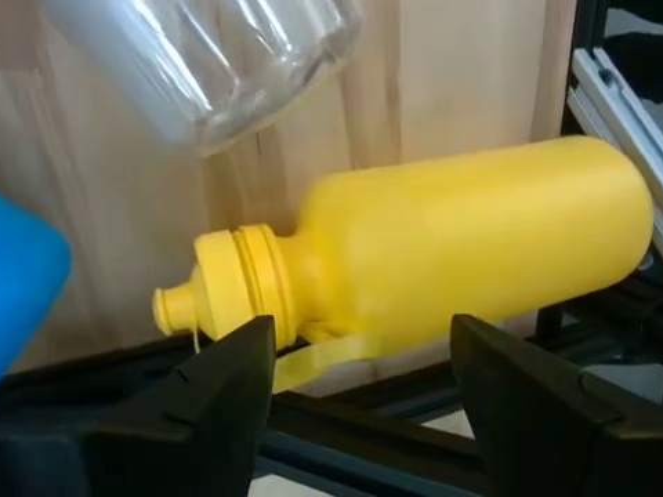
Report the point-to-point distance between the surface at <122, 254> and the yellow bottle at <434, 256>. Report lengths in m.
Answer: The surface at <122, 254> and the yellow bottle at <434, 256> are 0.121 meters apart.
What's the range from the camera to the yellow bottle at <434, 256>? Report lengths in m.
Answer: The photo places the yellow bottle at <434, 256> at a depth of 0.156 meters.
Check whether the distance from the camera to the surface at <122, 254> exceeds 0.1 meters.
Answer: Yes
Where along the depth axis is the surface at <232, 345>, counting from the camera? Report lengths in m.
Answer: Looking through the camera, the surface at <232, 345> is about 0.085 meters away.
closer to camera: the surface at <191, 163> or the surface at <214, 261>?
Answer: Of the surface at <191, 163> and the surface at <214, 261>, the one in front from the camera's view is the surface at <214, 261>.
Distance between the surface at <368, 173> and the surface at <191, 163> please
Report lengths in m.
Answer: Measured point to point, the surface at <368, 173> and the surface at <191, 163> are 0.069 meters apart.
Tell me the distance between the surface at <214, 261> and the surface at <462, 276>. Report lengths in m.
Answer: The distance separating the surface at <214, 261> and the surface at <462, 276> is roughly 0.086 meters.
